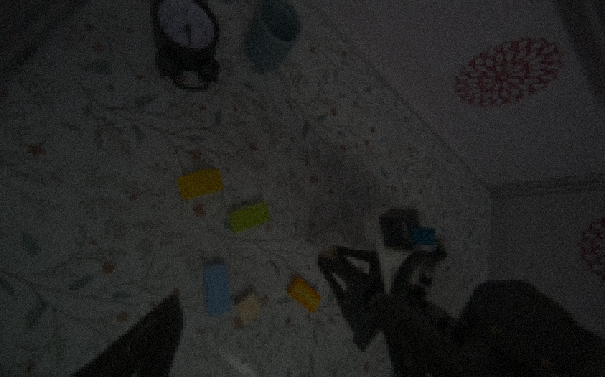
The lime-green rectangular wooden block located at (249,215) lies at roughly 32 centimetres from the camera.
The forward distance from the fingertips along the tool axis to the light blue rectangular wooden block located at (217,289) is 14 centimetres.
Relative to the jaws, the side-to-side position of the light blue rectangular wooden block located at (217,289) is 9 centimetres to the left.
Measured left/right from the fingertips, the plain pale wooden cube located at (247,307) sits 5 centimetres to the left.
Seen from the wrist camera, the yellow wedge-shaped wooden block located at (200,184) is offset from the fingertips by 11 centimetres to the left.
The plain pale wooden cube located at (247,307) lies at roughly 30 centimetres from the camera.
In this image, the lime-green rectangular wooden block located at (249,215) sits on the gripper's left.
